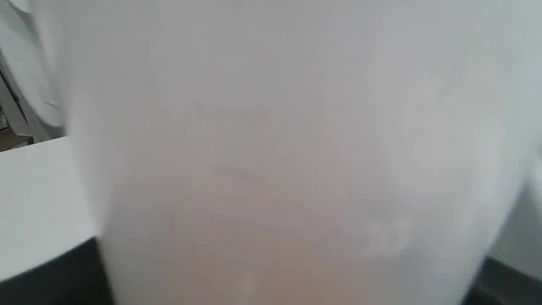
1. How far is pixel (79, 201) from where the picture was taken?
The depth is 60.2 centimeters.
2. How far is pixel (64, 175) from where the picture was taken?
The depth is 68.0 centimeters.
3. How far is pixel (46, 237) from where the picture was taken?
The depth is 50.7 centimeters.
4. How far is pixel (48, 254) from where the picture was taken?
The depth is 47.7 centimeters.
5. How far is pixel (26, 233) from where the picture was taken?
The depth is 51.2 centimeters.
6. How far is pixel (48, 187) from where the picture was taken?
The depth is 63.4 centimeters.
